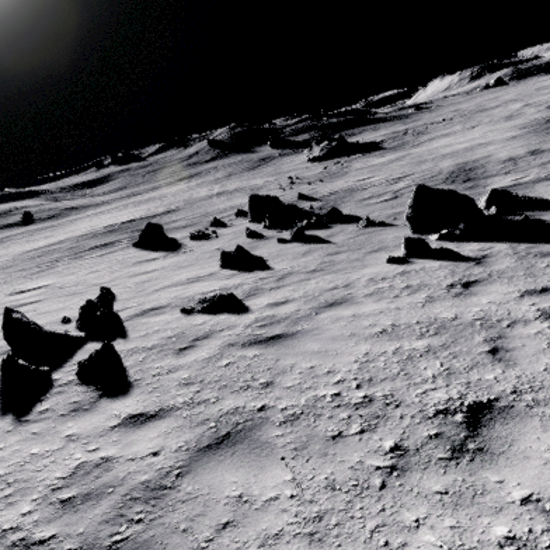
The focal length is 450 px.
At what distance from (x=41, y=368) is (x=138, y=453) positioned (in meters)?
3.02

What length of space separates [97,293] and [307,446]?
10.5m

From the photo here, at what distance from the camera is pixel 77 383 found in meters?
6.11

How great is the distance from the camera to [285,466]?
379 centimetres

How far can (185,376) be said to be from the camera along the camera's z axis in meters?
5.80

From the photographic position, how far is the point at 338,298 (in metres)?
8.30

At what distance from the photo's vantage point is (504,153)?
24.6m

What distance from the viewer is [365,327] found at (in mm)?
6605

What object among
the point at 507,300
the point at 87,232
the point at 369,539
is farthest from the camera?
the point at 87,232

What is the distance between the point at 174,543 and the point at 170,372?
3.02 meters

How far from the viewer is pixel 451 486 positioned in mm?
3364

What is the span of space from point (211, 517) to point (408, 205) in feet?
34.9

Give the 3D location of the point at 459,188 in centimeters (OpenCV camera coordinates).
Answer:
(727, -350, 1846)

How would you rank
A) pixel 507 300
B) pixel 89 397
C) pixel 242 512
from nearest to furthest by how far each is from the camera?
pixel 242 512 → pixel 89 397 → pixel 507 300

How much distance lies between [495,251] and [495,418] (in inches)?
253

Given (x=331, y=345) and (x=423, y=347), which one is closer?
(x=423, y=347)

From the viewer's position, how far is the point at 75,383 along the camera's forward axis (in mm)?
6123

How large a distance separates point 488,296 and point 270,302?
146 inches

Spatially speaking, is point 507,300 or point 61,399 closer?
point 61,399

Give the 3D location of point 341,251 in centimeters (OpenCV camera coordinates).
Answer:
(177, -66, 1245)

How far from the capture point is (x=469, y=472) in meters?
3.48

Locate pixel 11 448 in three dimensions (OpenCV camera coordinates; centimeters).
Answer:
(-278, 182, 463)

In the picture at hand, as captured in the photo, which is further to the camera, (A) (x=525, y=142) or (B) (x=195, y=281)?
(A) (x=525, y=142)
